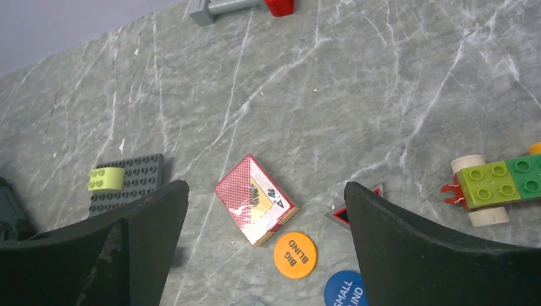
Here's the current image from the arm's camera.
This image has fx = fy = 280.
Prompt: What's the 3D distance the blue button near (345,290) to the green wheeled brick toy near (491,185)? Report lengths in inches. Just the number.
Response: 6.4

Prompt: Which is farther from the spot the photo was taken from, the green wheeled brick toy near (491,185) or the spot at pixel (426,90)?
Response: spot at pixel (426,90)

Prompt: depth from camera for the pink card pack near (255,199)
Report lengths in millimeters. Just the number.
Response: 320

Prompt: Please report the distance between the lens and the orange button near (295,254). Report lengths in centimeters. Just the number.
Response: 30.2

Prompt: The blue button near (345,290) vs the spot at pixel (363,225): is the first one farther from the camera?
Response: yes

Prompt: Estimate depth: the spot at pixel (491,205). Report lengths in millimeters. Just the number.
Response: 228

